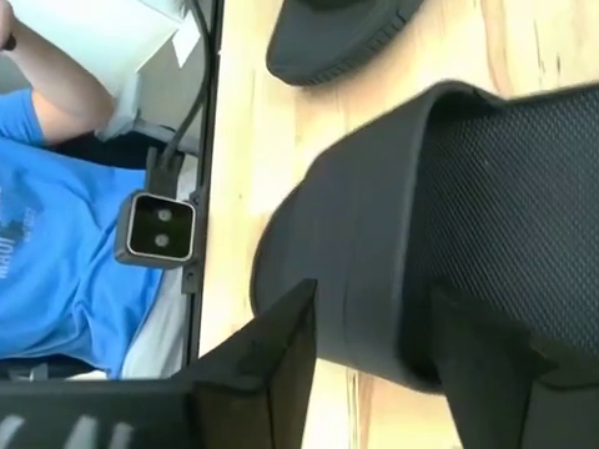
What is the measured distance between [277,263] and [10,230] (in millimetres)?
731

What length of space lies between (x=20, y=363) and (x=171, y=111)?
76.88 inches

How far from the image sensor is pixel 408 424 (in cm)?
15.6

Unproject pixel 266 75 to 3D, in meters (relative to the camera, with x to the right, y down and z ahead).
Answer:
(-0.022, -0.103, 0.284)

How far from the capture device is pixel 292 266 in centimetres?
15.9

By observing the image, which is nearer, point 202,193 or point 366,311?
point 366,311

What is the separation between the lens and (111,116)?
2.679ft

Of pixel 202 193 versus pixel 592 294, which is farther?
pixel 202 193

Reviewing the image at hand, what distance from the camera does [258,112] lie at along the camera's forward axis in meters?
0.281

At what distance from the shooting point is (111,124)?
2.715 ft

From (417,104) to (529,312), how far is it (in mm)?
68

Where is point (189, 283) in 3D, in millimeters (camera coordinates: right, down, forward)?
(-78, 42, 299)

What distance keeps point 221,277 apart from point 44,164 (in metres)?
0.674

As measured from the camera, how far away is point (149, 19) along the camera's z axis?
268.3 cm

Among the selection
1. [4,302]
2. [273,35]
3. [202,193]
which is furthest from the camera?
[4,302]

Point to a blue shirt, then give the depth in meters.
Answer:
(31,250), 0.737 meters

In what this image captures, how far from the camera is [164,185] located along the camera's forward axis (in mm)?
297

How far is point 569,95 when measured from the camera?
4.40 inches
